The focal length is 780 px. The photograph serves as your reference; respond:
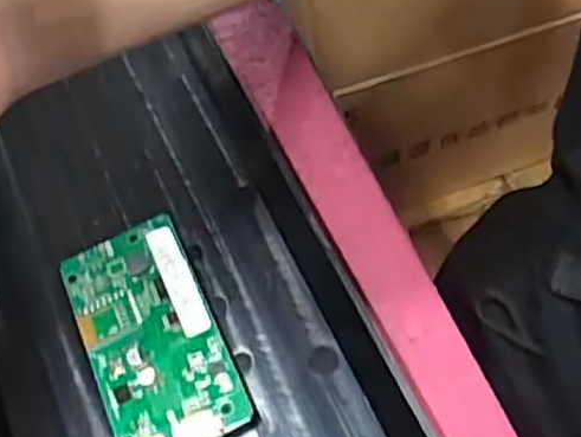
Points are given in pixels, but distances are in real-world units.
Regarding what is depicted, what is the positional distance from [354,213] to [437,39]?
38.5cm

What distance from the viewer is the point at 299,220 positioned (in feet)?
1.045

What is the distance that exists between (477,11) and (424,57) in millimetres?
60

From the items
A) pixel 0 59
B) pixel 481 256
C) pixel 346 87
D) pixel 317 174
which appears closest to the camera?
pixel 0 59

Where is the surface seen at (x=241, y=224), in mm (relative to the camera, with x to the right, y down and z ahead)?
(-20, 2, 331)

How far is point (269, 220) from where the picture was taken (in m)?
0.325

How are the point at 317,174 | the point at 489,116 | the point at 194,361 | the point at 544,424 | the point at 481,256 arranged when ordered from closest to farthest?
the point at 194,361 → the point at 317,174 → the point at 544,424 → the point at 481,256 → the point at 489,116

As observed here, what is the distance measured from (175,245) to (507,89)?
0.524m

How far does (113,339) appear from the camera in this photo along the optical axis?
306 mm

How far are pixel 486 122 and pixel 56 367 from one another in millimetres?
585

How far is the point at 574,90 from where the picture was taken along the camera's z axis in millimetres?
383

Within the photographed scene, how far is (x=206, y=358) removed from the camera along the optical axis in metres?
0.294

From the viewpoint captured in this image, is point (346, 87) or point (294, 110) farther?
point (346, 87)

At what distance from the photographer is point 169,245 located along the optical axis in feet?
1.046

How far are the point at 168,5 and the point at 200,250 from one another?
103 mm

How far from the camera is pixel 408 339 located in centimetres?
29.7

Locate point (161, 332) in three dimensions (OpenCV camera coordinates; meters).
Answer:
(-0.049, 0.043, 0.303)

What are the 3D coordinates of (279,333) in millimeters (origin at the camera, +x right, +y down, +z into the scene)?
(-4, 43, 300)

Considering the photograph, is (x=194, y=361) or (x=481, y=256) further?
(x=481, y=256)

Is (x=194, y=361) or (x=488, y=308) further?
(x=488, y=308)

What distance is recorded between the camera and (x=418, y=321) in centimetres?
30.0

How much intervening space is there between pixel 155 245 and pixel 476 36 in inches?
17.74

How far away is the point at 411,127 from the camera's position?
0.756 metres
